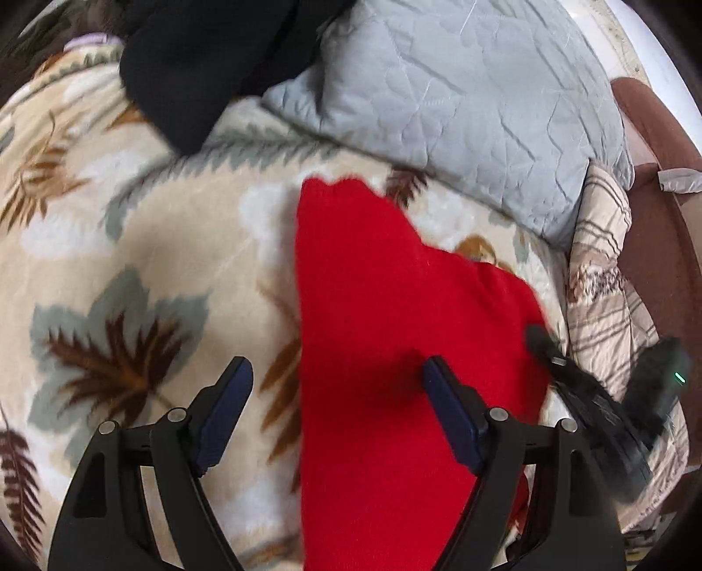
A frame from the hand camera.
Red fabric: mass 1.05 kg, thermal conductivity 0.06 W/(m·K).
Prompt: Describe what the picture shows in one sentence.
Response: A red piece of fabric lies on a bed covering with a leaf print, near some pillows, with black gripper fingers reaching in from the bottom and another dark gripper-like device at the right.

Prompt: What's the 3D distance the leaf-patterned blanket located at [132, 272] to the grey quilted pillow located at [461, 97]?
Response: Roughly 308mm

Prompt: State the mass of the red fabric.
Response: The mass of the red fabric is 1.05 kg.

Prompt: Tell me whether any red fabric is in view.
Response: Yes, there is red fabric in view.

